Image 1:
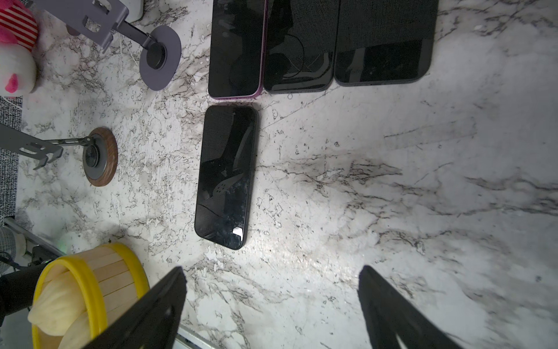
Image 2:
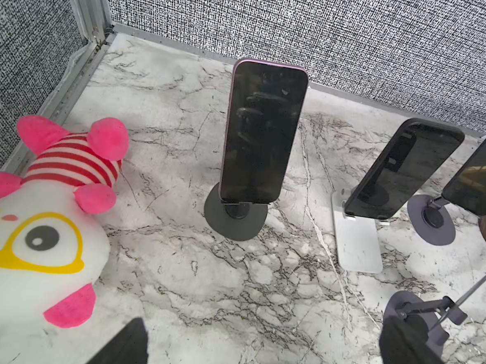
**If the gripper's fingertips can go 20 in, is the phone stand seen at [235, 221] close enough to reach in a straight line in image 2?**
yes

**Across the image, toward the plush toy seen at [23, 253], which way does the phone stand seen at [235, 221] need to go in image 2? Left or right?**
left

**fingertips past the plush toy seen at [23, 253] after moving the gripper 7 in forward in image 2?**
yes

